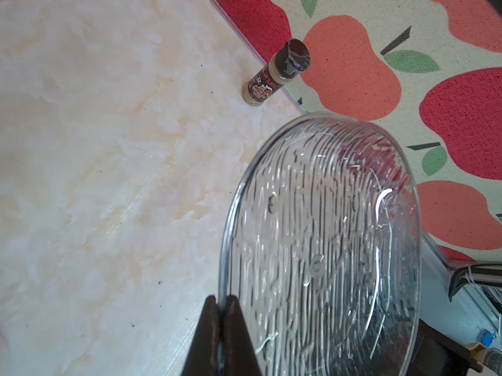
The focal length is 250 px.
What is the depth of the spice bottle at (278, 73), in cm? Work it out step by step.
Actual span ≈ 11.0 cm
Edge pixels: (249, 104), (306, 45)
Span in pixels = √((306 − 249)² + (104 − 45)²) = 82 px
Distance = focal length × actual span / span in pixels = 250 × 11.0 / 82 = 33.5 cm
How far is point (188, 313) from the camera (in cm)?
28.7
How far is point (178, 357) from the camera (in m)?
0.273
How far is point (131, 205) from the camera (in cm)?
28.5
